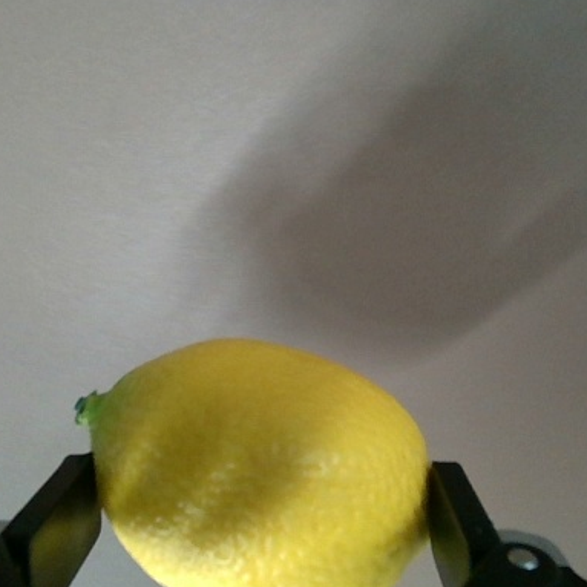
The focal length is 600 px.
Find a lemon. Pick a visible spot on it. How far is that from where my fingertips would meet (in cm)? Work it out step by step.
Where the fingertips would meet: at (264, 493), depth ~ 16.4 cm
Lemon: at (261, 475), depth ~ 12.3 cm
Forward = object depth - fingertip depth = 12.3 - 16.4 = -4.1 cm
Right of the fingertips ~ 0.2 cm
Down from the fingertips ~ -1.9 cm
Total distance = sqrt(forward**2 + right**2 + down**2) = sqrt((-4.1)**2 + 0.2**2 + (-1.9)**2) = 4.5 cm
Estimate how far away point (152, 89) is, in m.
0.21
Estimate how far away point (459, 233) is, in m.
0.21
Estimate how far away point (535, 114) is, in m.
0.20
